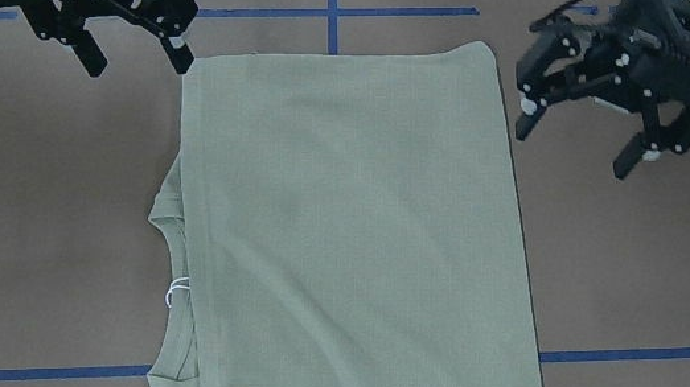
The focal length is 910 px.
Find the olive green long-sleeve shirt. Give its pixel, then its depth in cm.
(346, 361), 81.4 cm
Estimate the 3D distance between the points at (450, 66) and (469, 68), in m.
0.022
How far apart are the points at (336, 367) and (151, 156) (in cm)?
29.5
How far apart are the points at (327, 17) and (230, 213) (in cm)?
26.0
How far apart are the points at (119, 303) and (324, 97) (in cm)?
28.7
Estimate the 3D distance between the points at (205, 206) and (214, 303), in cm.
9.9
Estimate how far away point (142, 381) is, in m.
0.820
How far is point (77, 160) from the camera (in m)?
0.915
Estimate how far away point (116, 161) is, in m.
0.912
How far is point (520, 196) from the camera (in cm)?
91.1
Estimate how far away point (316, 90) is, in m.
0.934
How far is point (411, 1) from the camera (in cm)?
101.0
